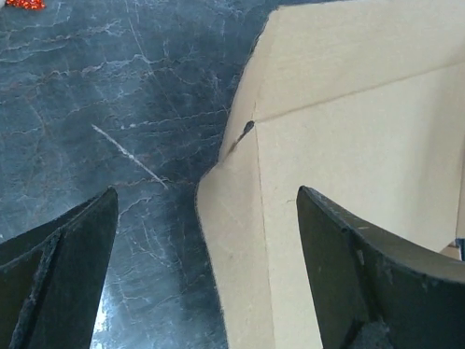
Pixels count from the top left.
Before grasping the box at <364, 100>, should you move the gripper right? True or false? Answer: true
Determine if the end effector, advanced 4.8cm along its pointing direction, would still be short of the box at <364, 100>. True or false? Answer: true
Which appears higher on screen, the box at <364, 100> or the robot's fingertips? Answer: the box at <364, 100>
